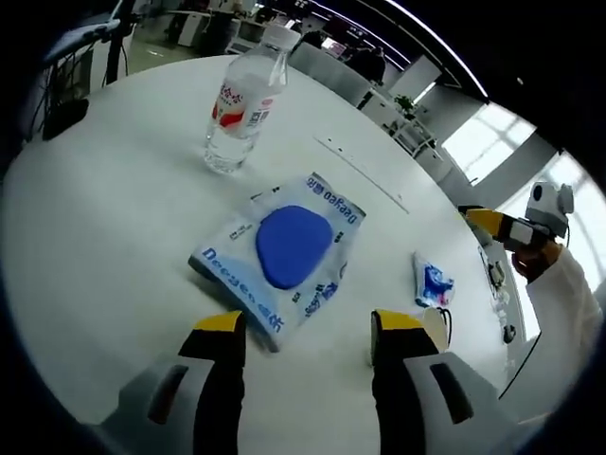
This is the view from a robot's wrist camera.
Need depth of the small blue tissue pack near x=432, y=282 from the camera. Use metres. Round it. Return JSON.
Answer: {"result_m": 0.31}
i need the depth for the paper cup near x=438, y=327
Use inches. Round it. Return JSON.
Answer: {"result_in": 7}
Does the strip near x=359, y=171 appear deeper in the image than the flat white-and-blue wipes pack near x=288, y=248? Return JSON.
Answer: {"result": true}
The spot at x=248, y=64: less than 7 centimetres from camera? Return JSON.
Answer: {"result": false}
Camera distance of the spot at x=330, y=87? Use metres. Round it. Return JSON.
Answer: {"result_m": 0.85}
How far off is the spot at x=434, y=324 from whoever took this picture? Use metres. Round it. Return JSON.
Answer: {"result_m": 0.17}
